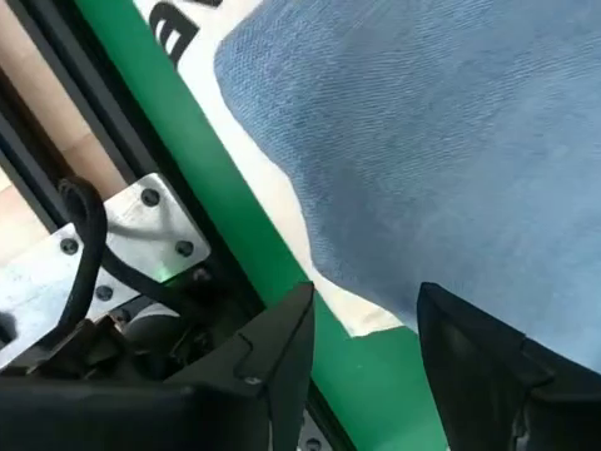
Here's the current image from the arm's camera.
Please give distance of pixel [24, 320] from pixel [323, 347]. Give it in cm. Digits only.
17.4
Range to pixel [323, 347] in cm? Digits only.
24.2
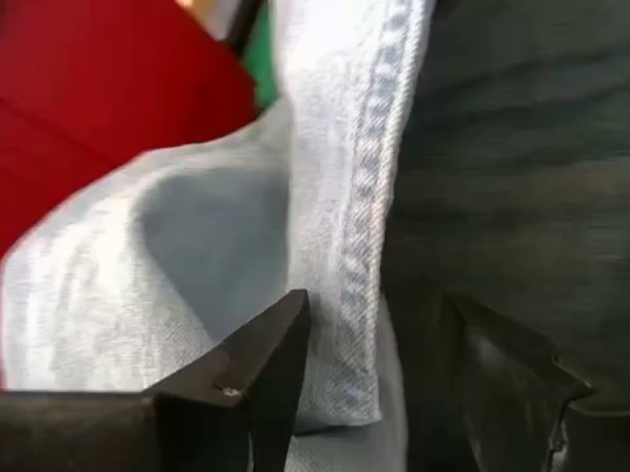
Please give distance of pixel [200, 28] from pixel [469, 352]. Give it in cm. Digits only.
32.4
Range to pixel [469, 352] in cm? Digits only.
8.3
